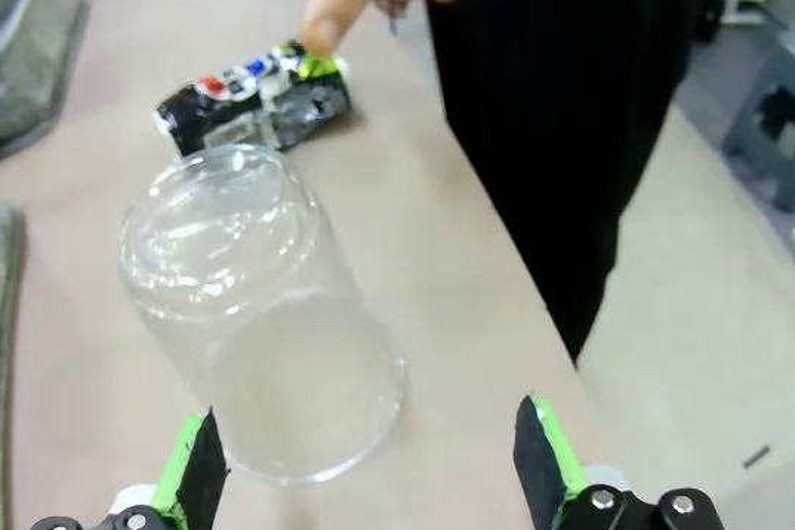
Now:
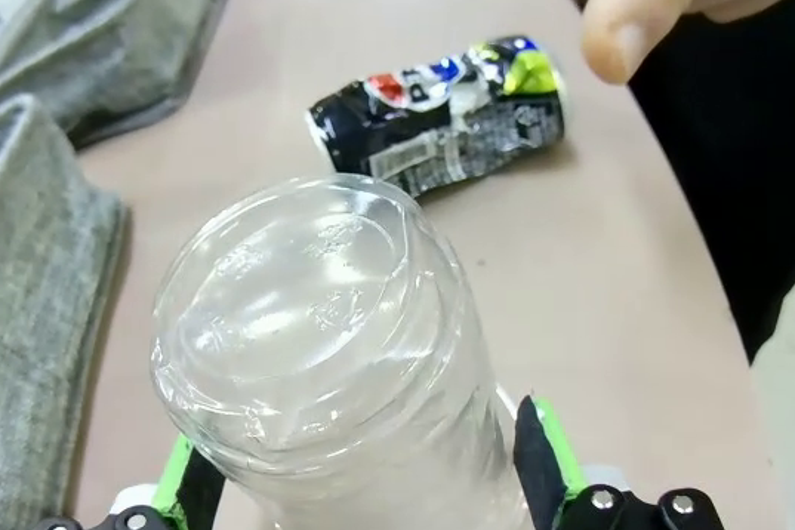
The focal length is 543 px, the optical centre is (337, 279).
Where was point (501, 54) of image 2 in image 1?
[297, 50]
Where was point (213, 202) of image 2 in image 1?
[90, 195]
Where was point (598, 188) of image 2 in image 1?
[382, 139]
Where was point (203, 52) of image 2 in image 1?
[68, 81]
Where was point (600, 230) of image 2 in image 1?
[383, 167]
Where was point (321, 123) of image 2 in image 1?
[166, 117]
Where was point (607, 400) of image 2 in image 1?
[395, 278]
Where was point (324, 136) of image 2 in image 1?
[169, 127]
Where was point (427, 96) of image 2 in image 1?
[242, 89]
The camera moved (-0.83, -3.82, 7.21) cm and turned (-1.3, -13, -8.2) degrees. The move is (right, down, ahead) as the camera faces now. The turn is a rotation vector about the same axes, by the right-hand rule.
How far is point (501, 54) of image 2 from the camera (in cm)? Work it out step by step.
Match in image 1: (297, 50)
Lens distortion: too large to triangulate
Depth ≈ 21.0 cm
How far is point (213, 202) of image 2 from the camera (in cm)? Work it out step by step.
Match in image 1: (90, 195)
Lens distortion: too large to triangulate
Depth ≈ 27.8 cm
